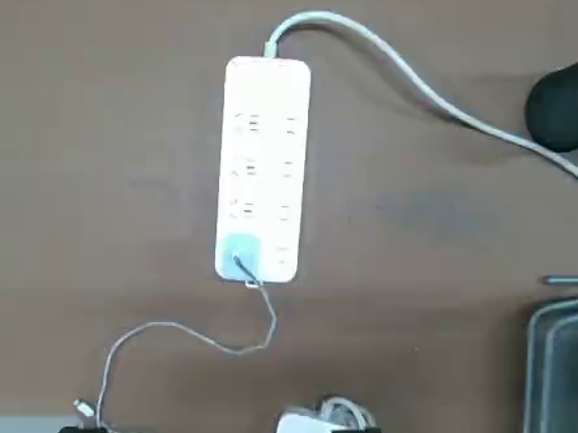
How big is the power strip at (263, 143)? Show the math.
Physical size ~ 20.8 cm
Edge pixels: (256, 276), (269, 58)
Apparent size = sqrt((269 - 256)**2 + (276 - 58)**2) = 218 px
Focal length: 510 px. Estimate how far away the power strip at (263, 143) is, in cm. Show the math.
Depth = focal length * physical size / apparent size = 510 * 20.8 / 218 = 48.7 cm
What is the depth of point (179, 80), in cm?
49.3
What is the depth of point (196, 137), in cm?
50.1
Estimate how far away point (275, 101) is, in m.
0.48
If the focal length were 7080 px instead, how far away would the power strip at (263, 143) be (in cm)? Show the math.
Depth = focal length * physical size / apparent size = 7080 * 20.8 / 218 = 675.5 cm
